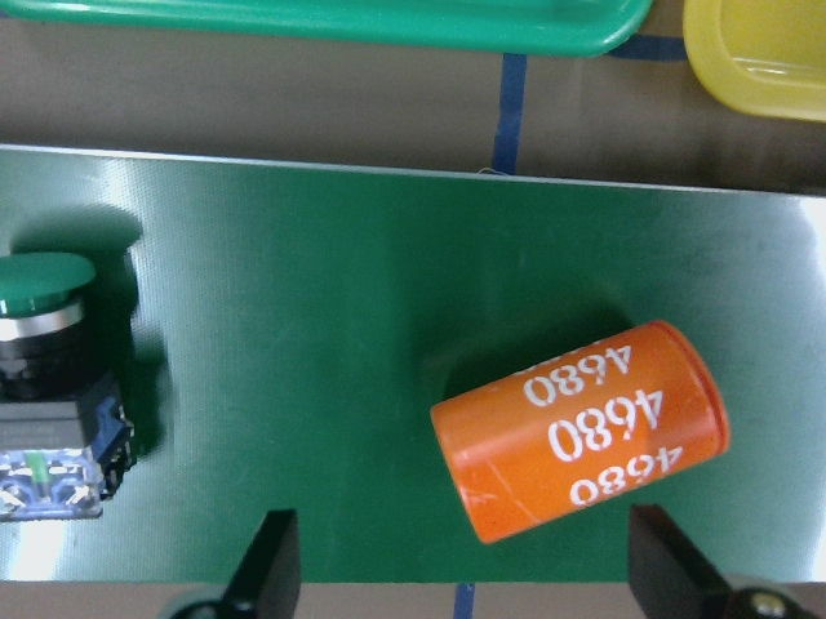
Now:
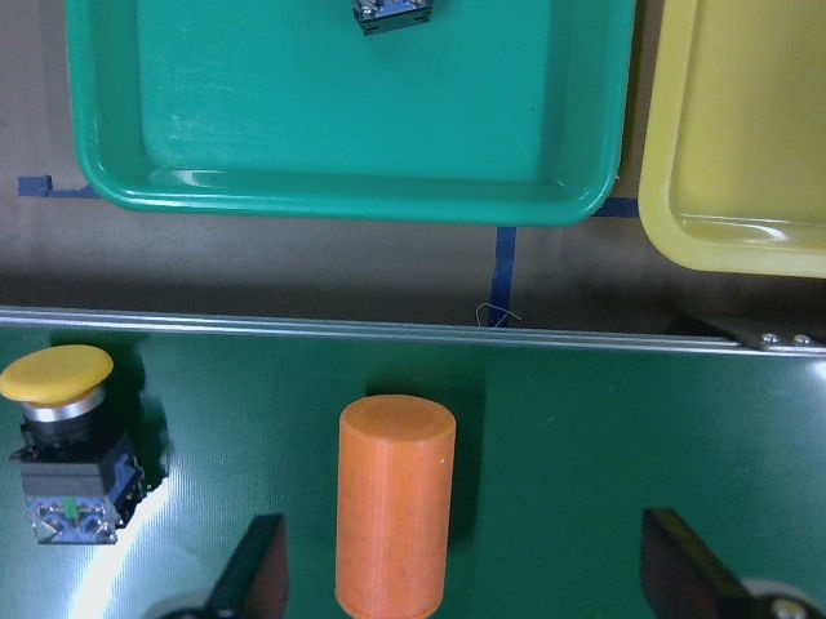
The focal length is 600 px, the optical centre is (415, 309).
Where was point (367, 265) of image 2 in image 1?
[340, 115]
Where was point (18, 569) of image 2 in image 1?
out of view
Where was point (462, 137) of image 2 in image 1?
out of view
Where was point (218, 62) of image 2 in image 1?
out of view
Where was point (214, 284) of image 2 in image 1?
[143, 138]
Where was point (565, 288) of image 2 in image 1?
[584, 150]
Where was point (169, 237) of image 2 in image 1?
[82, 74]
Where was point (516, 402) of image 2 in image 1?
[540, 261]
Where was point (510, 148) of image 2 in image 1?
out of view
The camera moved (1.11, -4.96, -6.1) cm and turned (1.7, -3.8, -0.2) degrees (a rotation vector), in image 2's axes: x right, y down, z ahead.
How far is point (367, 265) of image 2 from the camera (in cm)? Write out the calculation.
Same point in image 1: (340, 115)
Lens distortion: small
Without the rotation = (340, 115) rotated by (-1.7, 3.8, 0.2) degrees = (381, 135)
Shift in y = 135 - 265 = -130 px
Pixels from centre = 135 - 309 = -174 px
Depth = (focal length × move down - pixels from centre × move ahead) / shift = (600 × (-4.96) - (-174) × (-6.1)) / (-130) = (-2976 - 1061.4) / (-130) = -4037.4 / (-130) = 31.1 cm
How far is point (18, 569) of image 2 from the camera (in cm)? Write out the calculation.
Same point in image 1: out of view, so can't triangulate
Depth ≈ 27.1 cm
